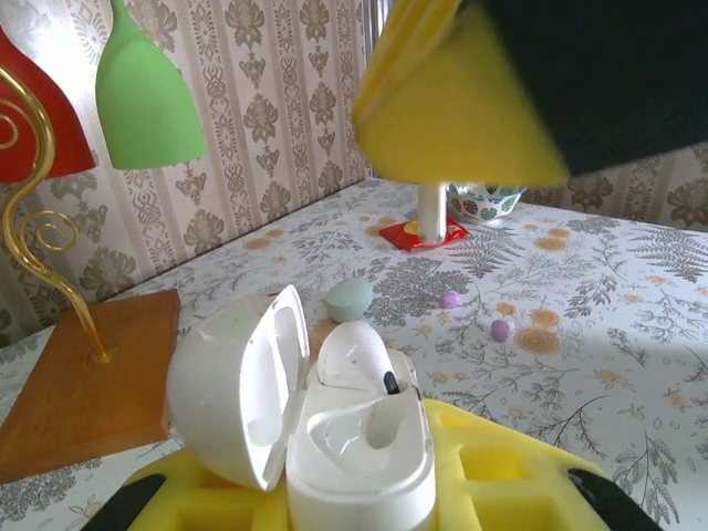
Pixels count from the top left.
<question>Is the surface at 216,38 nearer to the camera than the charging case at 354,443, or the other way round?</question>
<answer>It looks like the charging case at 354,443 is nearer.</answer>
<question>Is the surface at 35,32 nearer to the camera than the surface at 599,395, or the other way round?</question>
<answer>It looks like the surface at 599,395 is nearer.</answer>
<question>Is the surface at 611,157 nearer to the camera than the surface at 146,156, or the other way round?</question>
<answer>It looks like the surface at 611,157 is nearer.</answer>
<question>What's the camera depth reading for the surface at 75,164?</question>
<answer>I'd say 39.5 centimetres.</answer>
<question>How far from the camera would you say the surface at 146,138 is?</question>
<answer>It's 35.9 centimetres away.</answer>
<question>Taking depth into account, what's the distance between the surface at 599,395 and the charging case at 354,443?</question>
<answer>34.8 centimetres or so.</answer>
